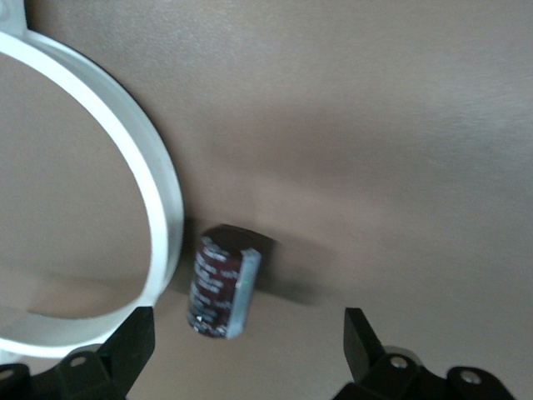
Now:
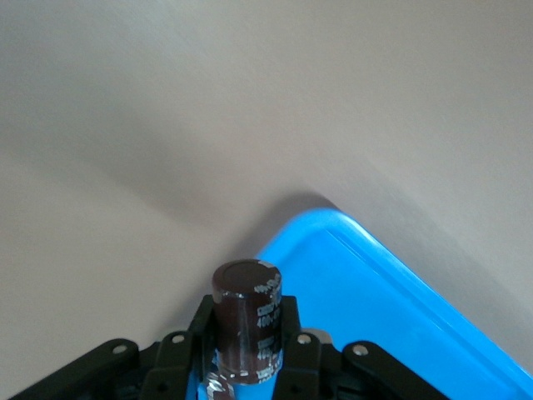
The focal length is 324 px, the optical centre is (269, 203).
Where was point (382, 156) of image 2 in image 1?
out of view
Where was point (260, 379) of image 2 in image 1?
moved
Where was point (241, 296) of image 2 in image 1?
moved
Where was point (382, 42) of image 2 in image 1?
out of view
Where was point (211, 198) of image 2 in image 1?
out of view
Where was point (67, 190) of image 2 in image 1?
[453, 345]
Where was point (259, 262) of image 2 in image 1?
moved
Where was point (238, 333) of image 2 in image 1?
moved
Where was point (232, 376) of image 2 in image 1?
moved
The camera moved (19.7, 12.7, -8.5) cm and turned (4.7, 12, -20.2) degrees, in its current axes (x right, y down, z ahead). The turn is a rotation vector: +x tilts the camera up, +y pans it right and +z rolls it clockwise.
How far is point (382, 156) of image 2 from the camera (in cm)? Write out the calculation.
Match in image 1: out of view, so can't triangulate
Estimated depth ≈ 26.2 cm
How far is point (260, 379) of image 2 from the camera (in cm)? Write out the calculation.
Match in image 1: it moved, so can't triangulate
Estimated depth ≈ 13.8 cm
